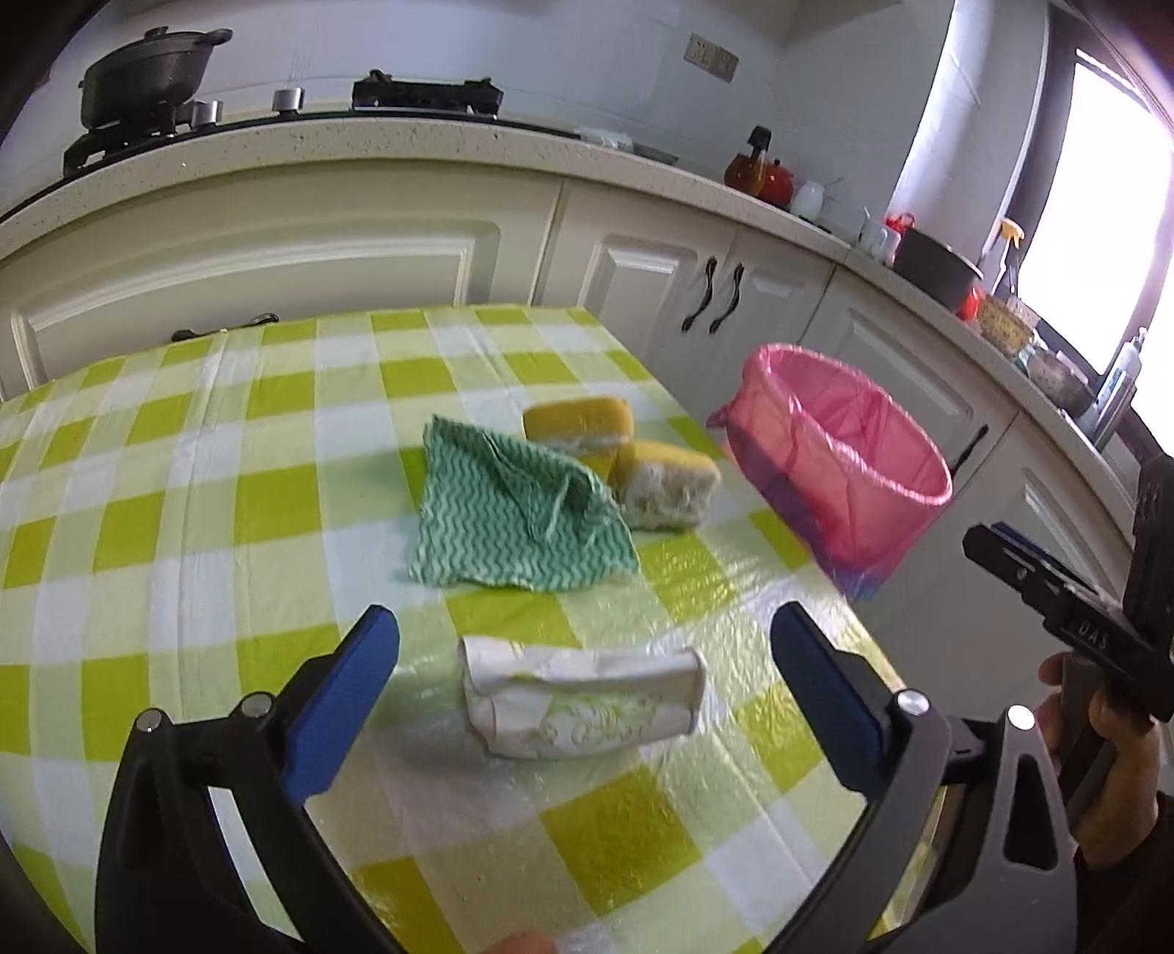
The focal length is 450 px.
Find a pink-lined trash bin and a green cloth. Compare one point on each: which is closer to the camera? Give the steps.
Pink-lined trash bin: at (825, 445), depth ~ 29.5 cm
Green cloth: at (511, 511), depth ~ 26.3 cm
Comparison: 26.3 < 29.5
Closer: green cloth
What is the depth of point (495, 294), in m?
0.490
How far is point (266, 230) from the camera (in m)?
0.300
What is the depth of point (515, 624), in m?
0.217
